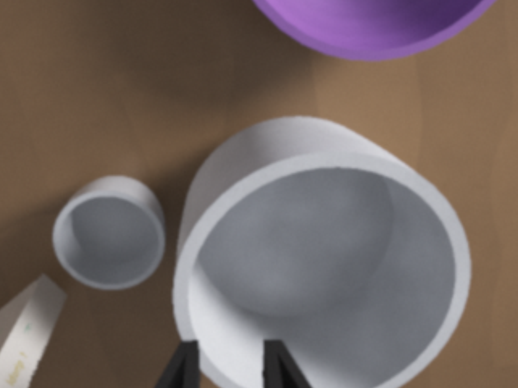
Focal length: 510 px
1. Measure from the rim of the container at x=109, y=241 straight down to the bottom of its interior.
Approximately 1.6cm.
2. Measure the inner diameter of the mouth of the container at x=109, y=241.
Approximately 3.5cm.
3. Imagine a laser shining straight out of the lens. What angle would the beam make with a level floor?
Approximately 68 deg.
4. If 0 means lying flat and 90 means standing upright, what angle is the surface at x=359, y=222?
Approximately 0 deg.
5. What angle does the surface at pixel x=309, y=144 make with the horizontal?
Approximately 89 deg.
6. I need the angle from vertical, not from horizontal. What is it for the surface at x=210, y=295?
Approximately 4 deg.
